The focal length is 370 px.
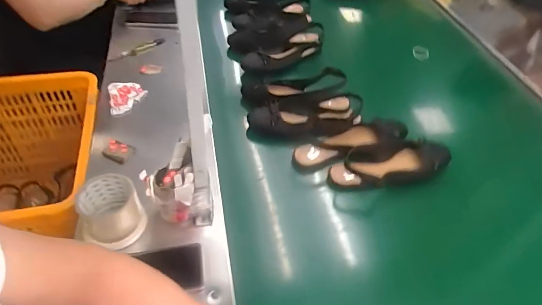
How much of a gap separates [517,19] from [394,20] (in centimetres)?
42.9

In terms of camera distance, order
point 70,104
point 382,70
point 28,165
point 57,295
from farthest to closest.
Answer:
point 382,70, point 28,165, point 70,104, point 57,295

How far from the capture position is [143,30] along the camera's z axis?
1.158 m

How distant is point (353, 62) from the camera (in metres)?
1.687

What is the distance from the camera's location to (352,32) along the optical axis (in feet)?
5.176

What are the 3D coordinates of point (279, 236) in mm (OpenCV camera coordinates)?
(33, 326, 1441)

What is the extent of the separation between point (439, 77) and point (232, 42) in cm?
93.4

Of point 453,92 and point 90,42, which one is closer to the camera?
point 90,42

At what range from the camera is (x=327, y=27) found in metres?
1.600

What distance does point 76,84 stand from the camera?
3.070 feet

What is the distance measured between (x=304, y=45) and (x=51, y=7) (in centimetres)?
67.9

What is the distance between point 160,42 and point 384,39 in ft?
3.122

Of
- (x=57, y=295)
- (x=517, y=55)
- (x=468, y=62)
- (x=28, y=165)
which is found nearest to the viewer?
(x=57, y=295)

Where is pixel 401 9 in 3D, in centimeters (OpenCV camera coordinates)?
(51.3, -56.1, 145.5)

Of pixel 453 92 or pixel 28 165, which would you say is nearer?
pixel 28 165

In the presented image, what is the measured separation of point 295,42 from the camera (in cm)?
107.4

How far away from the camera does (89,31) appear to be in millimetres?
1239

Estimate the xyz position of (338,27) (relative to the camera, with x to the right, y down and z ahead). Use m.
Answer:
(0.289, -0.533, 1.575)

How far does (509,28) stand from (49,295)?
5.380ft

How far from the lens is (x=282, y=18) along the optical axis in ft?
3.876

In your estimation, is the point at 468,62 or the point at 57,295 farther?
the point at 468,62

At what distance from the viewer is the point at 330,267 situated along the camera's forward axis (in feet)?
4.593

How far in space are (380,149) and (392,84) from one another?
1009 mm
